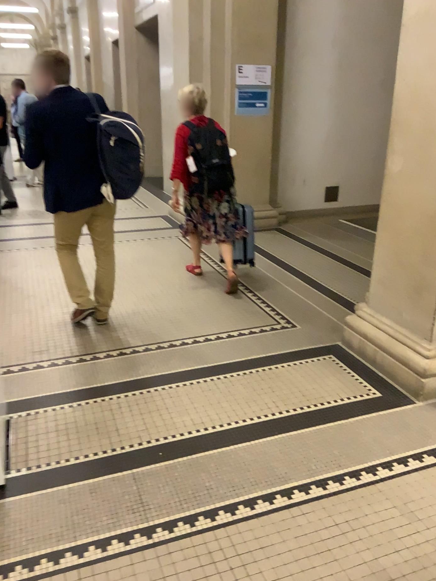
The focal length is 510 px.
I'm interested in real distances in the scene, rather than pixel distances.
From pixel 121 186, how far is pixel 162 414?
141cm

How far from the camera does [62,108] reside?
2.96 meters

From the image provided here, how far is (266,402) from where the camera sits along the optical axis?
263 centimetres

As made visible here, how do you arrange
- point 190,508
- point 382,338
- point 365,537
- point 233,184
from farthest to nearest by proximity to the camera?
point 233,184 > point 382,338 > point 190,508 > point 365,537

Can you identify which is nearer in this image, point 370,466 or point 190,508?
point 190,508

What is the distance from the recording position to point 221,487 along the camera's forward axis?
80.5 inches

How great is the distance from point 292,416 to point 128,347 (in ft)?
3.88

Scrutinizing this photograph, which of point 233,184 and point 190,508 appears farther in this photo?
point 233,184

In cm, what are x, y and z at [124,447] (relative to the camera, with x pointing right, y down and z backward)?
(-42, 71, -227)

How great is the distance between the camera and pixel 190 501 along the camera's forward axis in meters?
1.97

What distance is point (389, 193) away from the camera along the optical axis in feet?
9.14

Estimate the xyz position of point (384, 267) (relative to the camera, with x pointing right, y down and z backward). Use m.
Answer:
(0.95, -0.13, -2.87)

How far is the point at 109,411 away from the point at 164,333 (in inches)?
36.0

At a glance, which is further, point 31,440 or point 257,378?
point 257,378

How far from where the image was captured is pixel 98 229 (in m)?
3.39

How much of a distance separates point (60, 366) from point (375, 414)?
5.82ft

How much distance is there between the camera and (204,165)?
3817mm

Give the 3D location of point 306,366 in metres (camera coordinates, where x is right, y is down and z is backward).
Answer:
(0.52, 0.45, -2.99)

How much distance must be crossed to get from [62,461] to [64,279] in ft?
4.93

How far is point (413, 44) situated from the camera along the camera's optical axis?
2.51 m

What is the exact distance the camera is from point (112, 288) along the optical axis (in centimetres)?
351

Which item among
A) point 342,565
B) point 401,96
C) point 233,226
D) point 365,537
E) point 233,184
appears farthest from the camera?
point 233,184

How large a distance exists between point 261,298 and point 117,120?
1758mm
